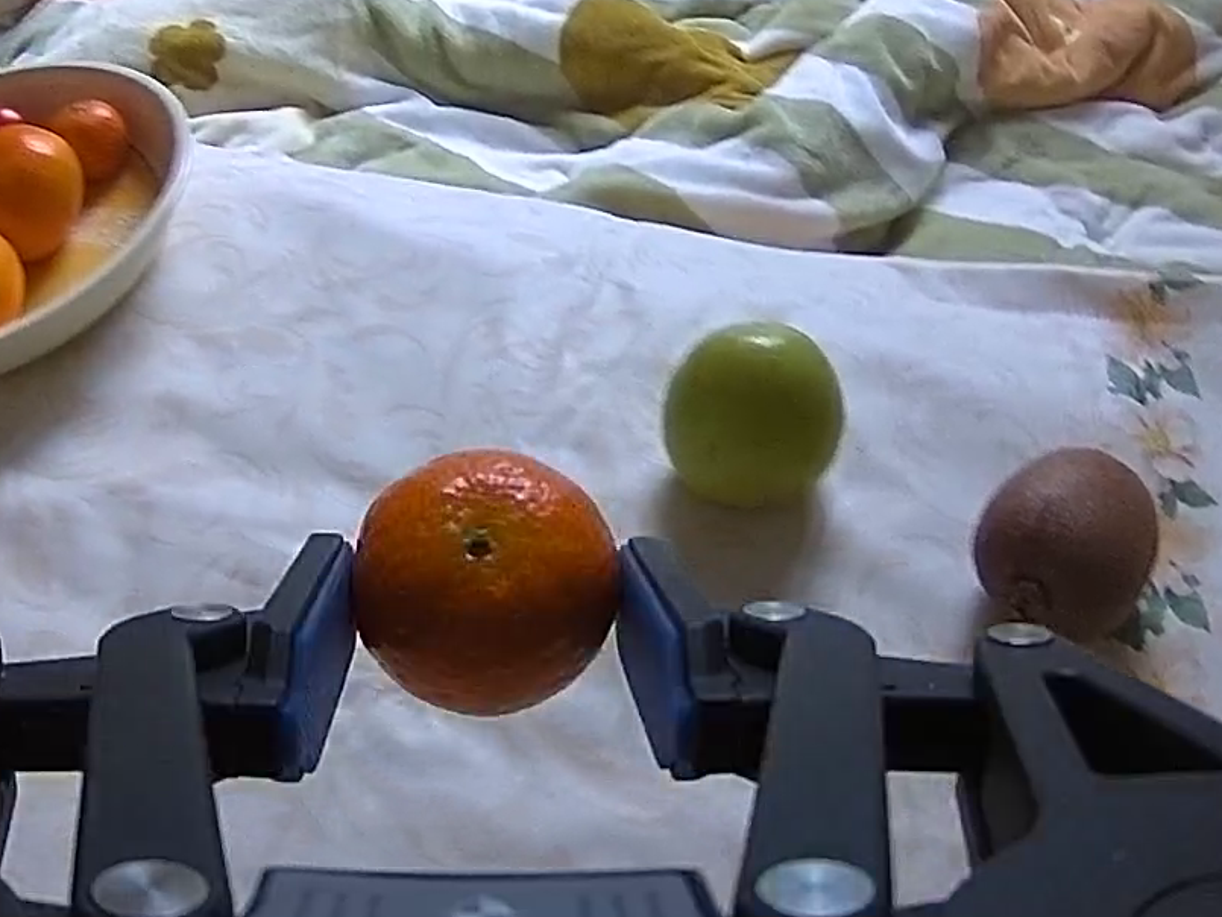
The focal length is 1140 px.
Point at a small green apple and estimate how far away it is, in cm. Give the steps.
Pixel: (750, 410)
Edge pixels: (753, 322), (753, 507)
Apparent span = 507 - 322 = 185 px
Actual span: about 5.1 cm
Distance = focal length * actual span / apparent span = 1140 * 5.1 / 185 = 31.4 cm
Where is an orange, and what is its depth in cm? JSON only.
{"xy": [488, 580], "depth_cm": 12.2}
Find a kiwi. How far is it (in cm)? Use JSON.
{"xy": [1066, 542], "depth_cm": 25.7}
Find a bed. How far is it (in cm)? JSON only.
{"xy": [463, 333], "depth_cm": 37.8}
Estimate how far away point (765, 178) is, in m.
0.612
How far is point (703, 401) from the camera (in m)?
0.303
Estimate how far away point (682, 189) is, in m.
0.605
